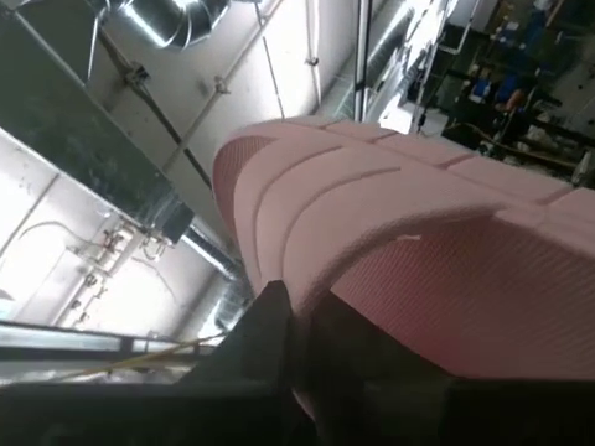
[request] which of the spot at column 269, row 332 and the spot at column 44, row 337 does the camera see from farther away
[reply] The spot at column 44, row 337
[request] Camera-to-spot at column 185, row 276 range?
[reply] Approx. 3.57 m
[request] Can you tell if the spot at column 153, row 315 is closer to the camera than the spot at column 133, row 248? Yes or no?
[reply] No
